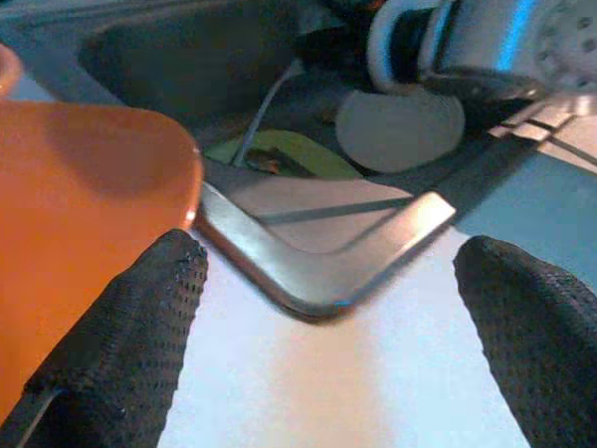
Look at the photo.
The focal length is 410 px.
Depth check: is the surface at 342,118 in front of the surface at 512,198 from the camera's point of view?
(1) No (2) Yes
1
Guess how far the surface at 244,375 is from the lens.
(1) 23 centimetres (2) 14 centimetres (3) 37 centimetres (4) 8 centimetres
2
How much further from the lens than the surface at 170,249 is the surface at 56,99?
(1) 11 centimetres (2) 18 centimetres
2
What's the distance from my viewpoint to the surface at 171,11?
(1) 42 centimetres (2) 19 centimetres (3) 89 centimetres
1
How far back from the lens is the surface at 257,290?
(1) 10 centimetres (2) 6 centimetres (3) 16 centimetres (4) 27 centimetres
3
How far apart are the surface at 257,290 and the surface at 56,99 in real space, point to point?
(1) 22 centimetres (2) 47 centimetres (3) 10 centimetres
1
